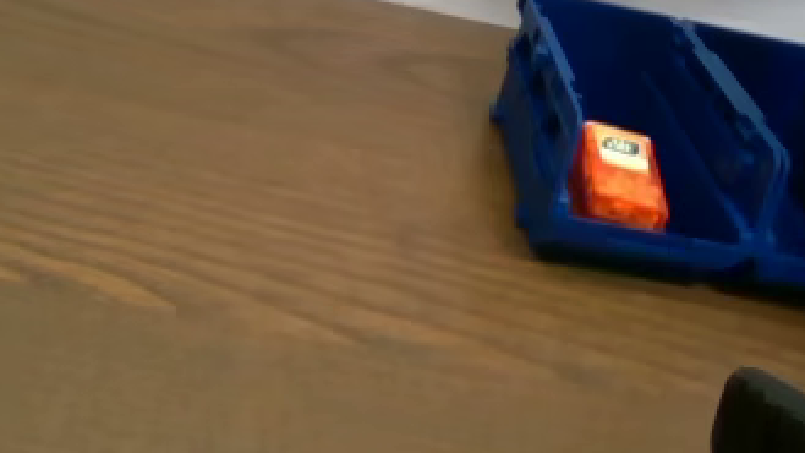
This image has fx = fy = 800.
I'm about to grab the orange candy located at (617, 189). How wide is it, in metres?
0.042 m

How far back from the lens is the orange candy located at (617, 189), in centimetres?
37.6 cm

